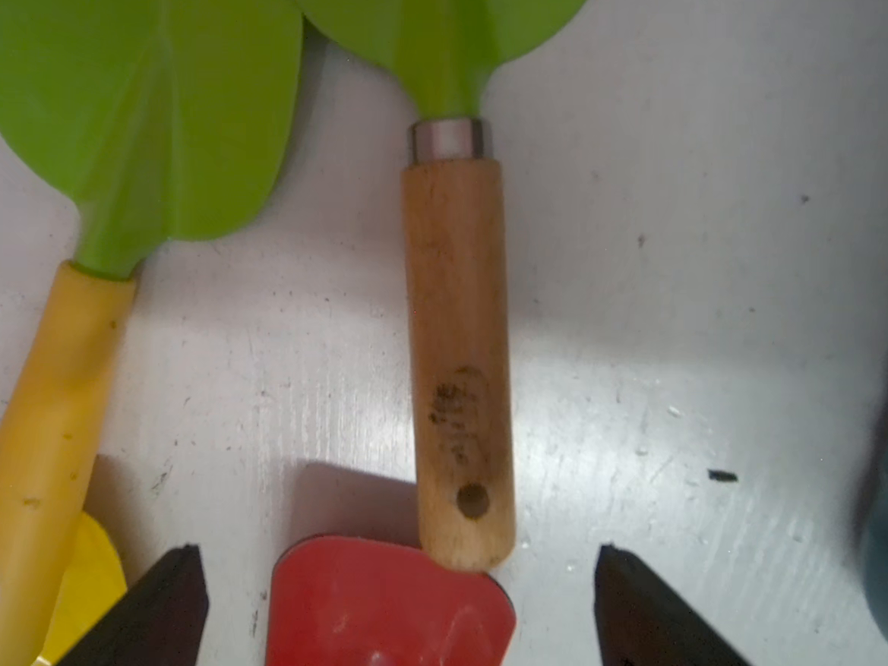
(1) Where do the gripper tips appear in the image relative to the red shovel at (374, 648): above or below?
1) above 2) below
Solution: 1)
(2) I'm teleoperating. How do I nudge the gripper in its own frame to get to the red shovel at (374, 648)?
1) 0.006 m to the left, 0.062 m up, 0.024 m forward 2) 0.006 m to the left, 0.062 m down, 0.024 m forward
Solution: 2)
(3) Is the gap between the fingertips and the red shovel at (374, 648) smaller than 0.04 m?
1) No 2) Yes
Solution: 1)
